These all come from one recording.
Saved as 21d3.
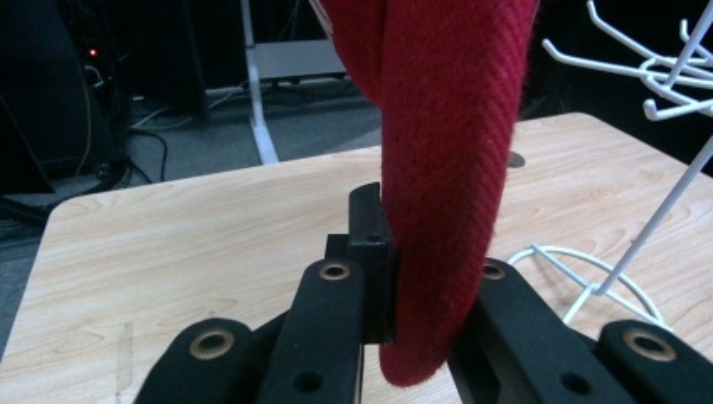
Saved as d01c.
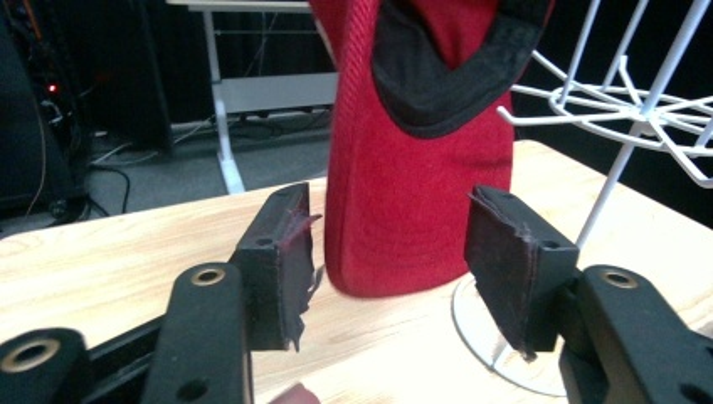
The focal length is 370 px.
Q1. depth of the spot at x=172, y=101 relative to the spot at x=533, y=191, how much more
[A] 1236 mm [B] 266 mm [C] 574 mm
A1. A

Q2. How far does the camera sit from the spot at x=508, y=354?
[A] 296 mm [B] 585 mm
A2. A

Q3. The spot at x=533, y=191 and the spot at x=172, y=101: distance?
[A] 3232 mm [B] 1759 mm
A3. B

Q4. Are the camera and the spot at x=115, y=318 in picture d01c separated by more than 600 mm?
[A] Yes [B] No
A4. B

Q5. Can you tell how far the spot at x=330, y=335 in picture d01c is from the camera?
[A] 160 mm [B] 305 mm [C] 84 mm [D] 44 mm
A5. B

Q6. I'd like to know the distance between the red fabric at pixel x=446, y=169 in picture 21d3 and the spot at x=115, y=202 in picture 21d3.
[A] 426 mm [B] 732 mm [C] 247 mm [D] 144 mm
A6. A

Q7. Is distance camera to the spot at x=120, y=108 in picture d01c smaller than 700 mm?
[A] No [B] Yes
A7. A

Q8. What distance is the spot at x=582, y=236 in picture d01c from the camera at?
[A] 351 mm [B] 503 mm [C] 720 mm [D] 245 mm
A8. D

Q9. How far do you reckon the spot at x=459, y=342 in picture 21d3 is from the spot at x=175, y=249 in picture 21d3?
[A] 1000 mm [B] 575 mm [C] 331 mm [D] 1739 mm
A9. C

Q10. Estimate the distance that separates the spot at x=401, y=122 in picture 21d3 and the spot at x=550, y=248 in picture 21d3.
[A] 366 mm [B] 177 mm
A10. A

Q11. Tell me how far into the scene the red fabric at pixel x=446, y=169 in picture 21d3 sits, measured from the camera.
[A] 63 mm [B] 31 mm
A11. A

